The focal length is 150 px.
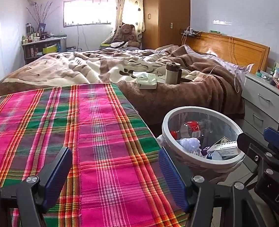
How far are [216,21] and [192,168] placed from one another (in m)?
1.915

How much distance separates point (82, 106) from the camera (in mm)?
408

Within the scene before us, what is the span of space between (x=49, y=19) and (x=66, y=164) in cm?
295.0

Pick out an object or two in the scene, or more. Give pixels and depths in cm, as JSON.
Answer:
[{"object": "plaid cloth", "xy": [59, 133], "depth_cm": 30.3}]

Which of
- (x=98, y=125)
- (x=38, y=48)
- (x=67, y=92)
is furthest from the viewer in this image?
(x=38, y=48)

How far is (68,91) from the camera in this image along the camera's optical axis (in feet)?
1.616

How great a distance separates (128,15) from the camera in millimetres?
2288

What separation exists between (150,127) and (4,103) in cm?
64.7

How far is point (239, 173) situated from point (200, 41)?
1598mm

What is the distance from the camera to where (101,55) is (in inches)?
50.28

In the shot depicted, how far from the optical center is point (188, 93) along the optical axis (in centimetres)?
76.9

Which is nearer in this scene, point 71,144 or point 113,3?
point 71,144

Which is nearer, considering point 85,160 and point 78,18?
point 85,160

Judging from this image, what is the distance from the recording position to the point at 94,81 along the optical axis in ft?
2.434

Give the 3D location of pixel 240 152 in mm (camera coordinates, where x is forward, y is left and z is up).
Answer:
(284, -236, -88)

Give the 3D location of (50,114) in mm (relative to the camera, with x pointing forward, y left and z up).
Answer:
(360, 241, -5)

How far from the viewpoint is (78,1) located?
77.74 inches

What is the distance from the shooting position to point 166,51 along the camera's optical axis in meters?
1.694
